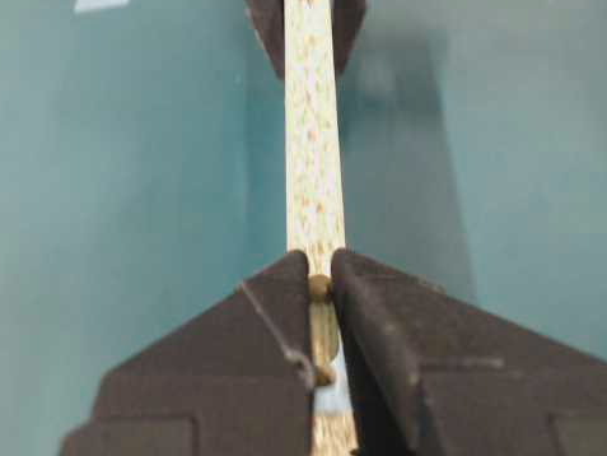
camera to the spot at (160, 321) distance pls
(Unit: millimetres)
approx. 263 millimetres
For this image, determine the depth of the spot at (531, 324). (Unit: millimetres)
approx. 253 millimetres
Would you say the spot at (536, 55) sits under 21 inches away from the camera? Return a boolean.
true
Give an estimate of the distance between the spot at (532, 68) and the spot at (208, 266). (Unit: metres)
approx. 0.154 metres
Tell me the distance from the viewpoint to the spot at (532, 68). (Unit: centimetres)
approx. 33.1 centimetres
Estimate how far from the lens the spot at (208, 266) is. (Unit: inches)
approx. 10.9 inches
